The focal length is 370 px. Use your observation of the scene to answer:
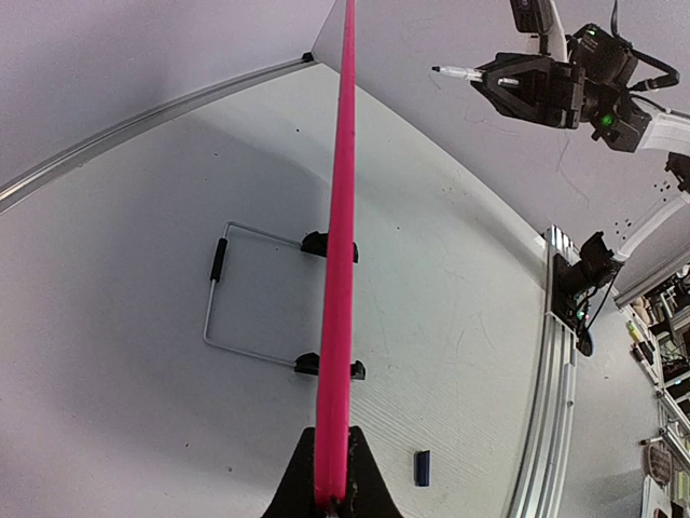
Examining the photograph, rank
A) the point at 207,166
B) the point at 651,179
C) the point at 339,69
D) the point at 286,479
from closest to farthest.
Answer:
the point at 286,479
the point at 207,166
the point at 651,179
the point at 339,69

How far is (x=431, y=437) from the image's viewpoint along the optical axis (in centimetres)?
38.0

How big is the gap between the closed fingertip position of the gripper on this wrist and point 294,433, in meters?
0.27

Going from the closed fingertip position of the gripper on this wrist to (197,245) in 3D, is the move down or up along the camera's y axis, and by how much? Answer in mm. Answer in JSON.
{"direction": "up", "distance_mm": 60}

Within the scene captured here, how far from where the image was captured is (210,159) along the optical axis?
48.4 centimetres

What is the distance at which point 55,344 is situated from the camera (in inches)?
10.52

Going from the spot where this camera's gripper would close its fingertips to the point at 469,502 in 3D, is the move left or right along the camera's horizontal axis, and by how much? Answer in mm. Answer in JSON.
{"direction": "right", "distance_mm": 158}

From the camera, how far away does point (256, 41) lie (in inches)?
24.83

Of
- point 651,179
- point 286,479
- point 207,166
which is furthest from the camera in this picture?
point 651,179

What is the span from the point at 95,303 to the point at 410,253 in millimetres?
424

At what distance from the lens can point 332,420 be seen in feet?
0.22

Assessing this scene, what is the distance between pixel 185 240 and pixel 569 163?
0.79m

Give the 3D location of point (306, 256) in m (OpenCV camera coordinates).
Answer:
(-0.036, 0.004, 0.457)

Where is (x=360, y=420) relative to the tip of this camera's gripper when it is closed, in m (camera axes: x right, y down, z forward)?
(0.026, 0.125, 0.267)

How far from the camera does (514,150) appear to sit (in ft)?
2.46

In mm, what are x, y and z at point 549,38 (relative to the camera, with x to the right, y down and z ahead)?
(210, -210, 276)

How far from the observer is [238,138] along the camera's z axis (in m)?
0.53

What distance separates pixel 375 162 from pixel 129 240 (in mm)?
441

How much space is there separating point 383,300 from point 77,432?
379 mm

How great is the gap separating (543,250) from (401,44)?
57.6cm

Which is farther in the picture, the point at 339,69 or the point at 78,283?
the point at 339,69

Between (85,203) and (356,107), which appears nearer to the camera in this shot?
(85,203)

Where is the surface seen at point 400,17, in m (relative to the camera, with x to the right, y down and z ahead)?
(0.146, -0.527, 0.701)

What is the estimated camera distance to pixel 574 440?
460mm

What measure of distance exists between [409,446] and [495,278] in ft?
1.17

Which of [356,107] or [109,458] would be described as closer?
[109,458]

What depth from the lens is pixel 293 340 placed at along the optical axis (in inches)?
15.12
